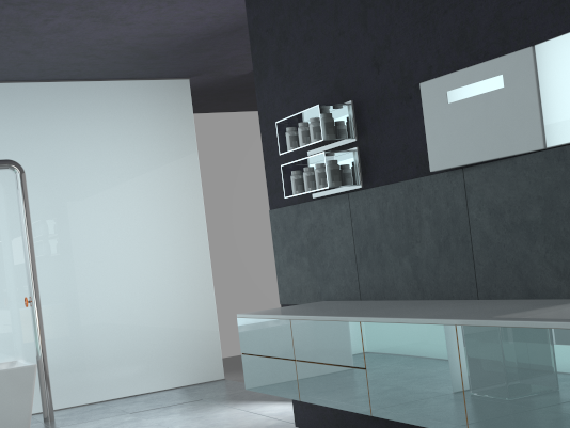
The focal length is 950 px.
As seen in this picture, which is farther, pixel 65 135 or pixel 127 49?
pixel 65 135

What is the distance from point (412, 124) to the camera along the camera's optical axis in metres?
5.95

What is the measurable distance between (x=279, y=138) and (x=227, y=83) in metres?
5.64

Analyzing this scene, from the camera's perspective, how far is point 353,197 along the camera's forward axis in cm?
668

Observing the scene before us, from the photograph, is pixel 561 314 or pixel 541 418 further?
pixel 561 314

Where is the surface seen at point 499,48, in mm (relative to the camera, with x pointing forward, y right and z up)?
(5112, 1165, 901)

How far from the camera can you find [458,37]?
5.44 meters

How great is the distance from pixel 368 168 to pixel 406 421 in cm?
213

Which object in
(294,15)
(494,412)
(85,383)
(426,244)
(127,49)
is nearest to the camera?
(494,412)

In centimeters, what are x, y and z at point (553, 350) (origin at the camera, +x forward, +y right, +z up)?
(379, 110, -56)

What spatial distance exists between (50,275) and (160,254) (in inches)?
51.9

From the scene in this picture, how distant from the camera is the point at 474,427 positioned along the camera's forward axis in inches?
171

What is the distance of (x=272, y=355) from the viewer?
6.41m

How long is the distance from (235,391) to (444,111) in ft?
19.8

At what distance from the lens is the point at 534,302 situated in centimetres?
479

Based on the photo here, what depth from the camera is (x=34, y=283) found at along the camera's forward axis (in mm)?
10240

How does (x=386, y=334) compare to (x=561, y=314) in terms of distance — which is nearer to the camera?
(x=561, y=314)

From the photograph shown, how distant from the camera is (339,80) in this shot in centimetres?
676

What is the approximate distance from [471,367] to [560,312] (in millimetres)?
543

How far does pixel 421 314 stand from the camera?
493 cm

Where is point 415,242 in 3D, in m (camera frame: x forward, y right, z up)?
(6.00, 0.84, -0.18)

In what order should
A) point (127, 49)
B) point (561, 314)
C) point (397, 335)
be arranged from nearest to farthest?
1. point (561, 314)
2. point (397, 335)
3. point (127, 49)

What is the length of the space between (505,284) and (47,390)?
642 centimetres
